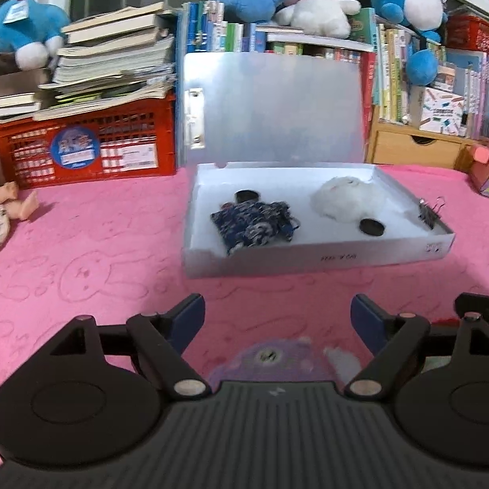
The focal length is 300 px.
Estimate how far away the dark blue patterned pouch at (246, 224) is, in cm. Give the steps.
Physical span ≈ 8.1 cm
Edge pixels: (218, 231), (291, 214)
Apparent span = sqrt((291 - 218)^2 + (231 - 214)^2) = 75 px
Distance from the camera = focal length * physical span / apparent span = 300 * 8.1 / 75 = 32.4 cm
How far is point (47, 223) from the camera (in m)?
0.322
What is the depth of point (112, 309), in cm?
22.2
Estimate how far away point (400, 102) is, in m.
0.574
